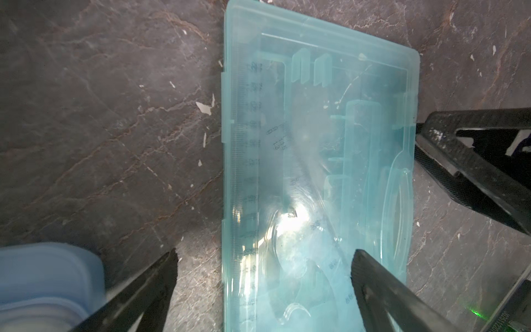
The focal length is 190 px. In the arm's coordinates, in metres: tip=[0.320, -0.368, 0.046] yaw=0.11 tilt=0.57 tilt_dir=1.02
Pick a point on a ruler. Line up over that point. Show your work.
Ruler: pixel (252, 137)
Going straight down, the gripper lands at: (249, 240)
Offset right in the picture ≈ 0.002 m
Offset up in the picture ≈ 0.062 m
Picture right, in the arm's axes = (cos(yaw), sin(yaw)) = (cos(0.11), sin(0.11)) = (0.994, 0.110)
Picture up, in the arm's axes = (-sin(yaw), cos(yaw)) = (-0.110, 0.994)
Move = offset right × picture right + offset up × picture up = 0.002 × (0.994, 0.110) + 0.062 × (-0.110, 0.994) = (-0.005, 0.062) m
Target = tip + move = (0.320, -0.368) + (-0.005, 0.062) = (0.315, -0.306) m
Length of the move = √((-0.005)² + 0.062²) = 0.062 m
Already lined up (within 0.02 m)? 0.062 ≥ 0.02, so no
